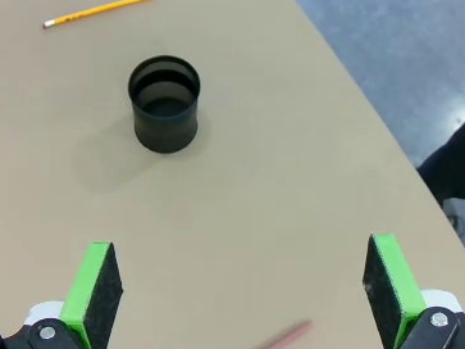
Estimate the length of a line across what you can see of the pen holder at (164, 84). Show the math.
Physical span ≈ 12.2 cm
Edges: (163, 55), (163, 153)
Apparent span = 153 - 55 = 98 px
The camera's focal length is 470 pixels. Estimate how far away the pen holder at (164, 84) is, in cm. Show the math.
Distance from the camera = focal length × physical span / apparent span = 470 × 12.2 / 98 = 58.5 cm
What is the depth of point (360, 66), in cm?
187.3
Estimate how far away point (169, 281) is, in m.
0.512
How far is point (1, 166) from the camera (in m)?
0.552
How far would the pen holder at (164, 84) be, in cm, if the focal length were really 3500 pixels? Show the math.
Distance from the camera = focal length × physical span / apparent span = 3500 × 12.2 / 98 = 435.7 cm
